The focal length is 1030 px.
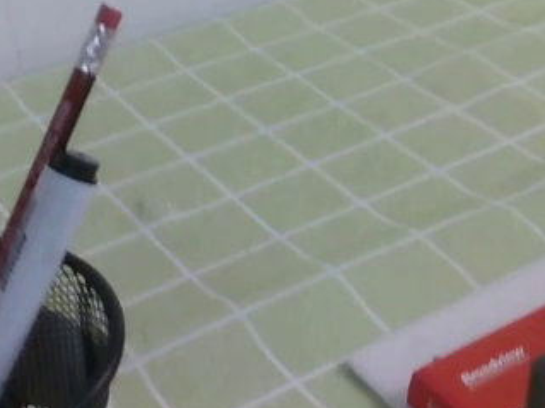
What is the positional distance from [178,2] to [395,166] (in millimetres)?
204

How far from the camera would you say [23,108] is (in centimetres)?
55.7

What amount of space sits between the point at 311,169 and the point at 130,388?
6.52 inches

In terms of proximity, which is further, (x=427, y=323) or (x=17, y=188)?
(x=17, y=188)

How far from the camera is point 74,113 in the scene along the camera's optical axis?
0.961 feet

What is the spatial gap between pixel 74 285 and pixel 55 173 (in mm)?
37

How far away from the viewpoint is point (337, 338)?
16.33 inches

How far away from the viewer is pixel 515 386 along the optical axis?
371mm

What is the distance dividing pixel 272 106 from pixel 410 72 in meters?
0.09

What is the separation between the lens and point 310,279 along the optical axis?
1.456 feet

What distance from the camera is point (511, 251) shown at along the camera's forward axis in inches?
18.09

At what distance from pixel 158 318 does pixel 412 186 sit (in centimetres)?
14.8

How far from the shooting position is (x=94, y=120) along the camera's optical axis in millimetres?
548

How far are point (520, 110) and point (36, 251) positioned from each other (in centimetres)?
34.1

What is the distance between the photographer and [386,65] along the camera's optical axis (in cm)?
59.7

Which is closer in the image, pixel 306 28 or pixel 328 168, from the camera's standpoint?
pixel 328 168

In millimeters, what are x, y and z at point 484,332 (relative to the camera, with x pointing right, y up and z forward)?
(83, -51, 414)

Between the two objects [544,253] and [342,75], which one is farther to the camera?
[342,75]

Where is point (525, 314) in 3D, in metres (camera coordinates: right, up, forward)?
(0.100, -0.044, 0.421)

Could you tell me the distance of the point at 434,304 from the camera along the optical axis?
43.1cm

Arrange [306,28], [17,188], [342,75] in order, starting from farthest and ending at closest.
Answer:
[306,28] > [342,75] > [17,188]

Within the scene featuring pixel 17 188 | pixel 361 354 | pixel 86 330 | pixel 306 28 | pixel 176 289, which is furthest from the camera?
pixel 306 28

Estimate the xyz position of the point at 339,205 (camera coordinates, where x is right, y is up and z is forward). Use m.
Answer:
(0.031, -0.001, 0.488)
